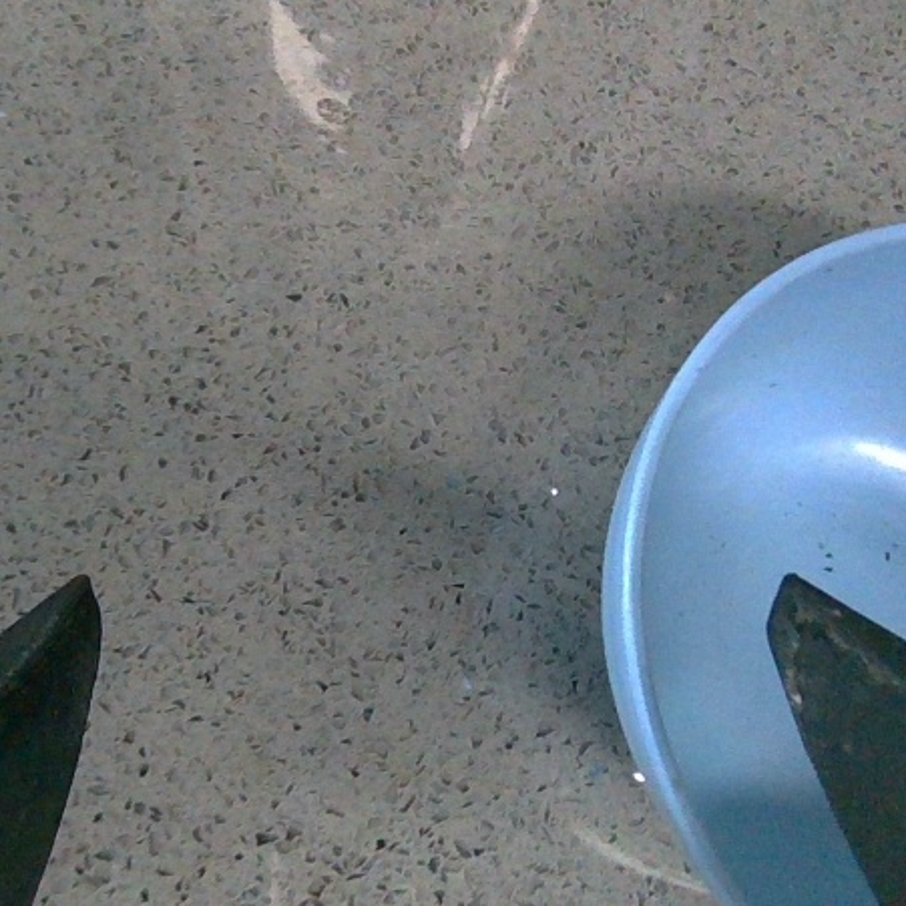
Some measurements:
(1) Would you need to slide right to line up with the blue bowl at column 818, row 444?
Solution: yep
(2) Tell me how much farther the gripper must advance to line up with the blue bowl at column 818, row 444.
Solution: In the pointing direction, the distance still to close between the jaws and the blue bowl at column 818, row 444 is 7 cm.
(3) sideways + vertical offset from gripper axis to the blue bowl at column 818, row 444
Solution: The alignment correction needed for the blue bowl at column 818, row 444 in gripper coordinates is 9 cm right and 2 cm down.
